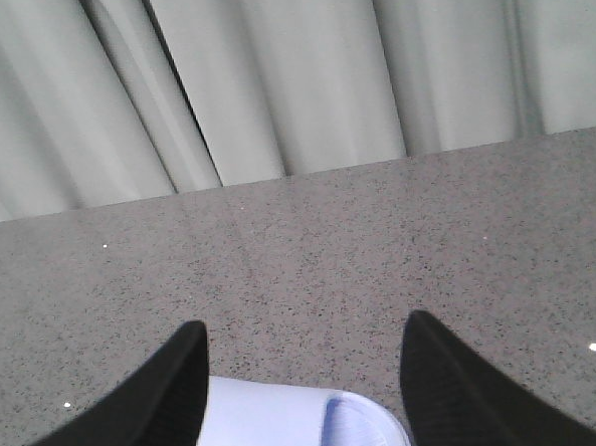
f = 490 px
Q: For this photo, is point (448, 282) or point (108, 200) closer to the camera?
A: point (448, 282)
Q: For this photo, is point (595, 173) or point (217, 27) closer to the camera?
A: point (595, 173)
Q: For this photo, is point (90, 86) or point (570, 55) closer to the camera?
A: point (570, 55)
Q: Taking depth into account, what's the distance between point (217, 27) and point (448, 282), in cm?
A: 39.4
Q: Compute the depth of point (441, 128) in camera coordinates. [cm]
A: 60.9
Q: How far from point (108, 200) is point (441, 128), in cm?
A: 49.6
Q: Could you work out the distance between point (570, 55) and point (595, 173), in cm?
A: 14.1
